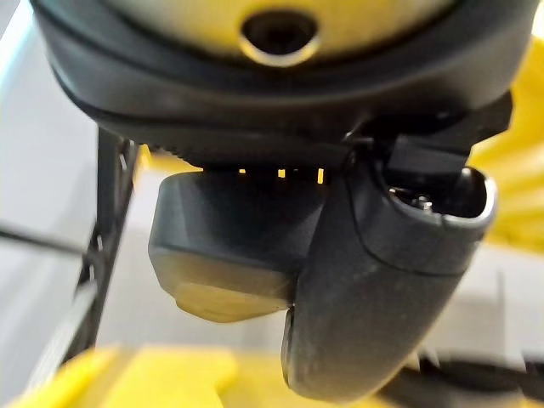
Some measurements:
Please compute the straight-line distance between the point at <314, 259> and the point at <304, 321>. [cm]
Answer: 2.1 centimeters
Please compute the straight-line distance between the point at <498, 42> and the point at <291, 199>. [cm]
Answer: 6.4 centimeters
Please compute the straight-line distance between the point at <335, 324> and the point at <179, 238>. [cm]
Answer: 5.7 centimeters
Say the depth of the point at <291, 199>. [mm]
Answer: 91 millimeters
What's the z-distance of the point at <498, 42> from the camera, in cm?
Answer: 4.4 centimeters
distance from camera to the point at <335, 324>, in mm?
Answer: 74 millimeters
